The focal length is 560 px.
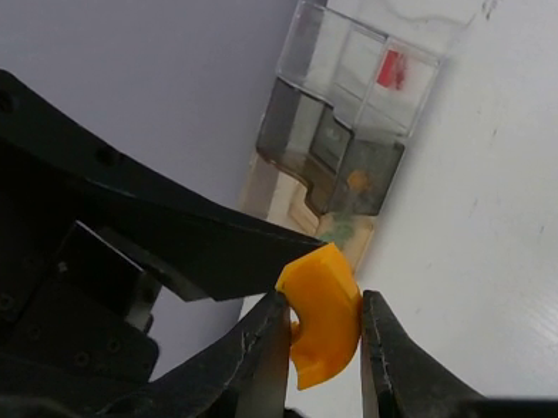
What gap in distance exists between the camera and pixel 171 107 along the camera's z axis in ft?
2.18

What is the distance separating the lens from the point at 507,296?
15.10 inches

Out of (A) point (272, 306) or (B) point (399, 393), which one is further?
(A) point (272, 306)

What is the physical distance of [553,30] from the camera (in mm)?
373

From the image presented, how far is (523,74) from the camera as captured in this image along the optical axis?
39.1cm

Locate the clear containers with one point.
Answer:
(349, 137)

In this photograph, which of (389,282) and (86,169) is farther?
(389,282)

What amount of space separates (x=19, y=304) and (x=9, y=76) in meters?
0.07

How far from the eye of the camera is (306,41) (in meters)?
0.58

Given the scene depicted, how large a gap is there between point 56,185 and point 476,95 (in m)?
0.35

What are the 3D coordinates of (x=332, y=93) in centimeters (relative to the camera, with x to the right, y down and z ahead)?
(5.8, -12.5, 60.4)

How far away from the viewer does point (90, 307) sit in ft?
0.62

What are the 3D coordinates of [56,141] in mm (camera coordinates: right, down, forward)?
(-65, -20, 175)

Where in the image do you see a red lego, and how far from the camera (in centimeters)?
(392, 70), 50.3 centimeters

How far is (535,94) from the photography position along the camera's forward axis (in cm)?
37.9

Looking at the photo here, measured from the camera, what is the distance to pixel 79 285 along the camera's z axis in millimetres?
198

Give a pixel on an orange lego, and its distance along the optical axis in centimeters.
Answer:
[323,307], 13.4 centimeters

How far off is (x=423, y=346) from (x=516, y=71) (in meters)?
0.23

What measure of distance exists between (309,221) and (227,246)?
44.7cm

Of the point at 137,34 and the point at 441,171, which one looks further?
the point at 137,34
